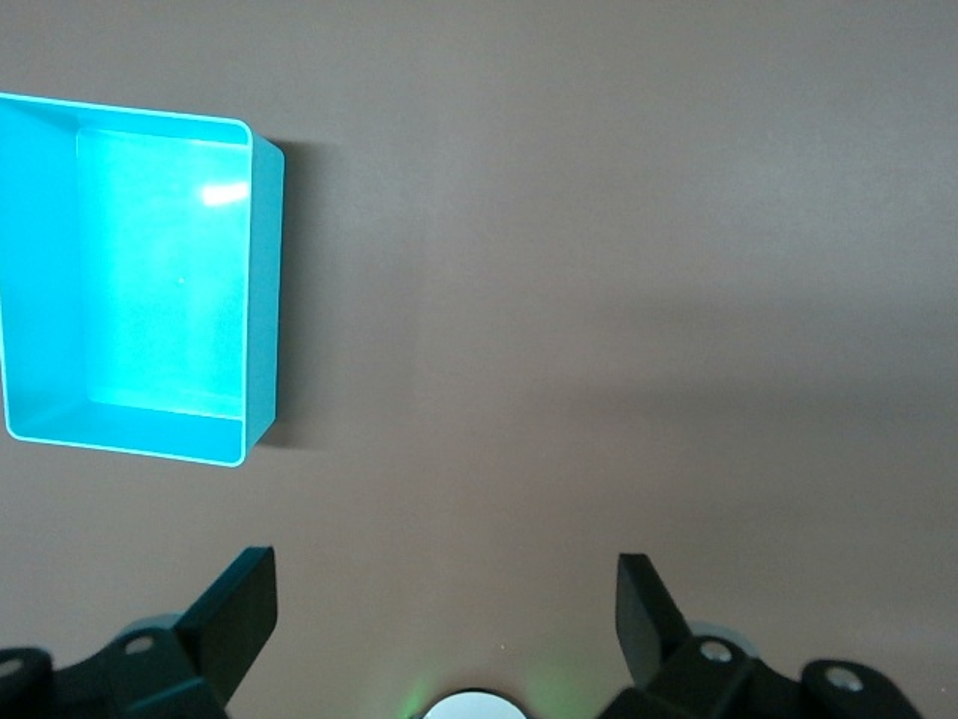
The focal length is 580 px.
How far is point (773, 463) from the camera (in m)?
0.650
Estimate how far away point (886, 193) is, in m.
0.584
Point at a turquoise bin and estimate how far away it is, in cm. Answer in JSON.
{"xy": [141, 216], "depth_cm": 61.6}
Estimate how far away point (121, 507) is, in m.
0.691
